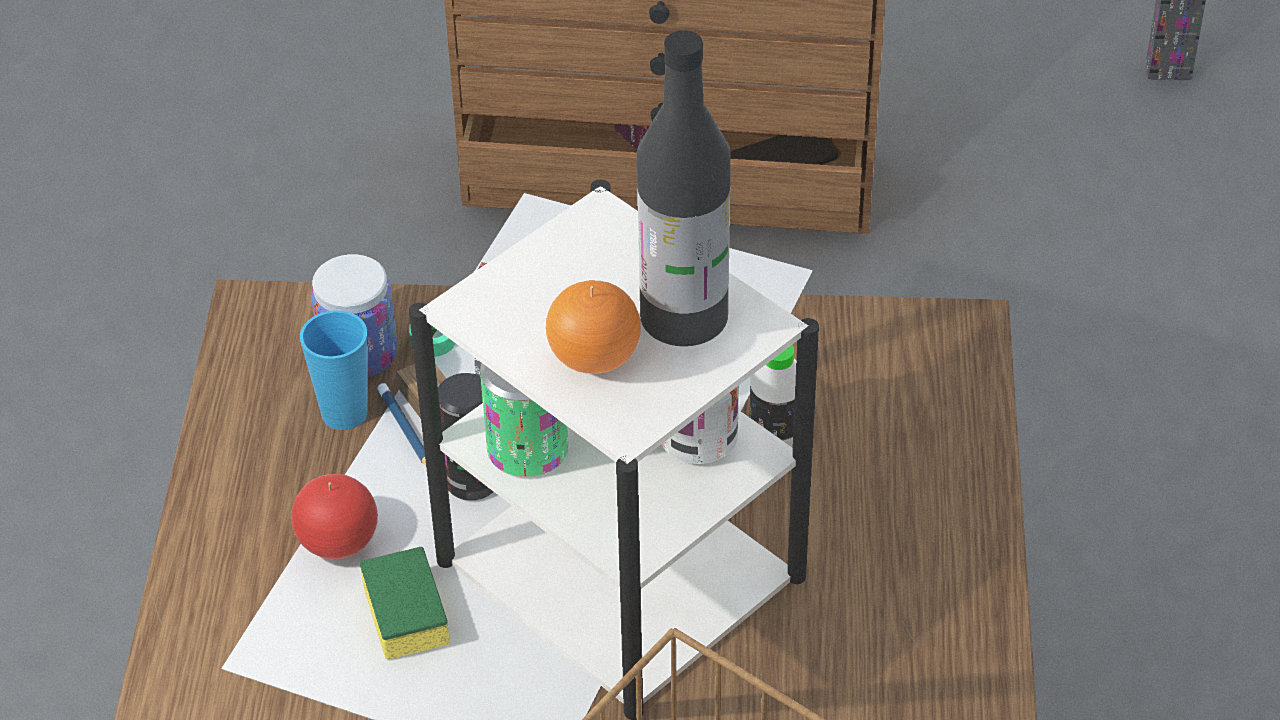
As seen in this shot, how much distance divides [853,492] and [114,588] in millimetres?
1191

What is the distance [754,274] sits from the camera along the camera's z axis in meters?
2.75

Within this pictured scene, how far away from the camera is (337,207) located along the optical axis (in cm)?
381.3

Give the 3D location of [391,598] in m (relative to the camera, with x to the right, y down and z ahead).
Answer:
(-0.231, 0.222, 2.411)

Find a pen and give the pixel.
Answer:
(402, 421)

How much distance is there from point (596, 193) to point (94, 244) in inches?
63.48

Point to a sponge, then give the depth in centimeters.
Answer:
[404, 603], 240.7 centimeters

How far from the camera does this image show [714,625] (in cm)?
242.0

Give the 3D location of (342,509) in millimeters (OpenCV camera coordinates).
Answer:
(-280, 141, 2443)

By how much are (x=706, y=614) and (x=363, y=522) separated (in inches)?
13.21

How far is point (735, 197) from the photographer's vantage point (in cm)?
364.7

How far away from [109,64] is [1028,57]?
4.698 ft

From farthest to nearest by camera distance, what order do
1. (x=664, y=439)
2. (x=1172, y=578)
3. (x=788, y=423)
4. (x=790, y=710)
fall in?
(x=1172, y=578) > (x=788, y=423) > (x=790, y=710) > (x=664, y=439)

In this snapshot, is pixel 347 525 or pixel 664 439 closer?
pixel 664 439

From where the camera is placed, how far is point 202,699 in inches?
93.74

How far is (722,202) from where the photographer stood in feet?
6.92

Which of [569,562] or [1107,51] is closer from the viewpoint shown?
[569,562]

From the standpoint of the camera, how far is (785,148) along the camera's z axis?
3.72m

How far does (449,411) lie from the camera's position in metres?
2.45
